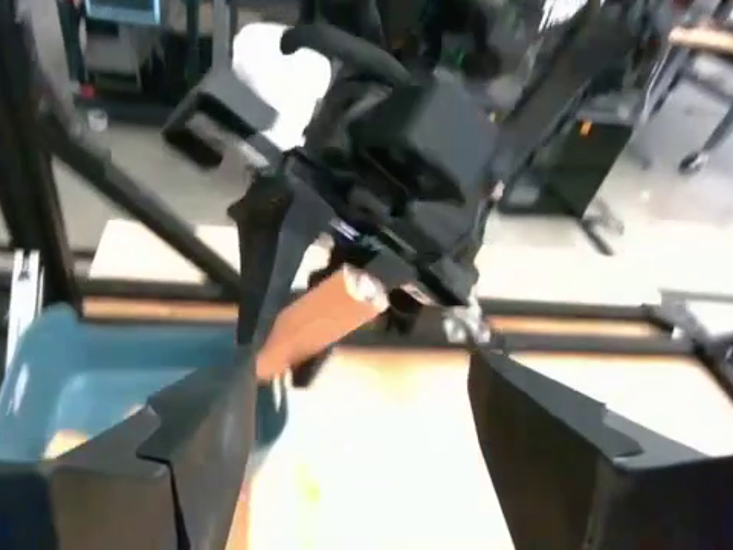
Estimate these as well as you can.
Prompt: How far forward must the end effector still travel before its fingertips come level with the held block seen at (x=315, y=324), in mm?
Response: 100

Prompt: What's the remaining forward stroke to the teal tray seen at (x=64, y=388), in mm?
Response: 271

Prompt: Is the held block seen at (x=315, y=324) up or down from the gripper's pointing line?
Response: down

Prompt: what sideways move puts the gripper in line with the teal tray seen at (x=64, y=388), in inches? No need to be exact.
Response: left: 9

